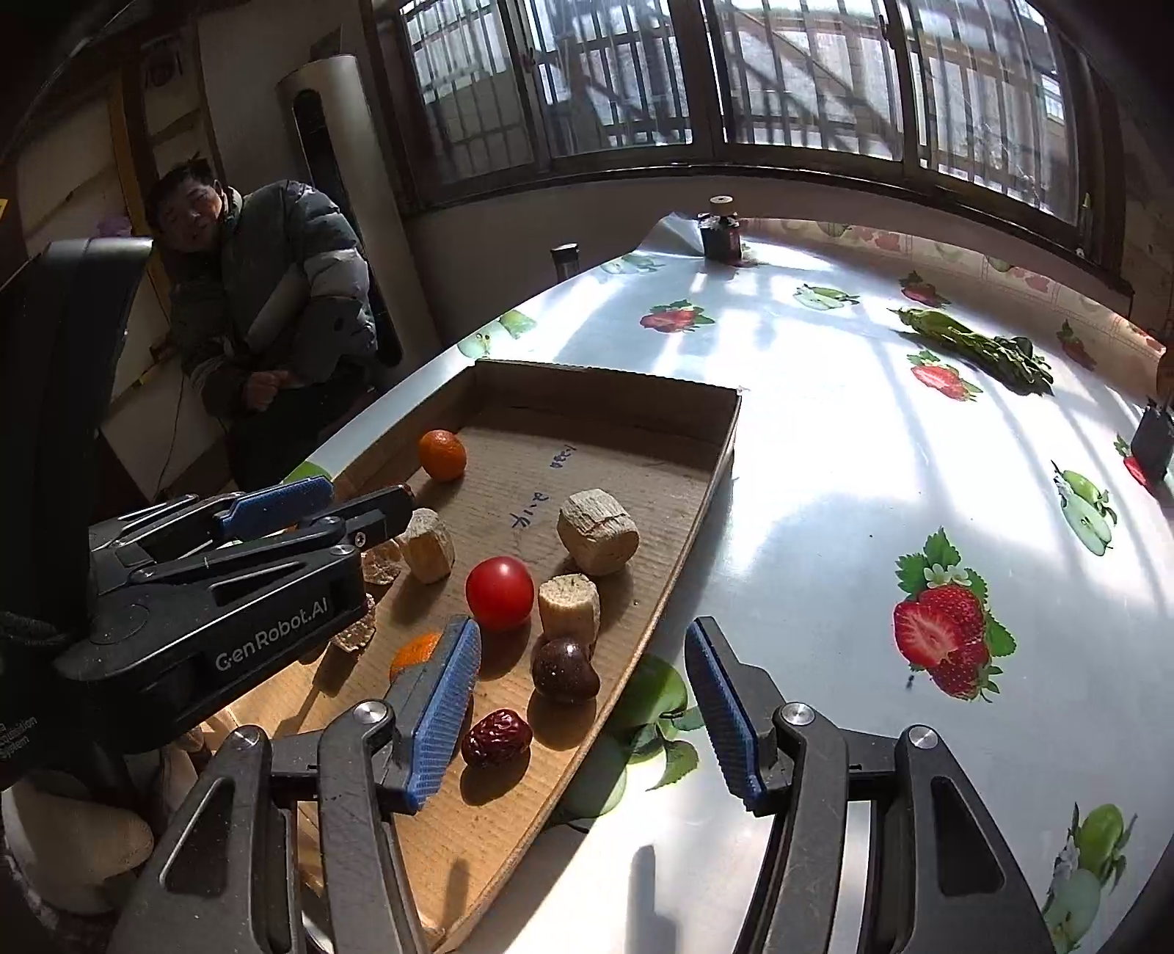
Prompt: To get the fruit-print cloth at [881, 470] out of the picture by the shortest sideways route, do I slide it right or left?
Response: right

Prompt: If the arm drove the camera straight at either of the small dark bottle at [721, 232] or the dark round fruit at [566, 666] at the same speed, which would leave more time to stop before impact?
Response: the small dark bottle

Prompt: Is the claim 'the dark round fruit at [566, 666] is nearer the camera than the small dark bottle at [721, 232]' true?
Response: yes

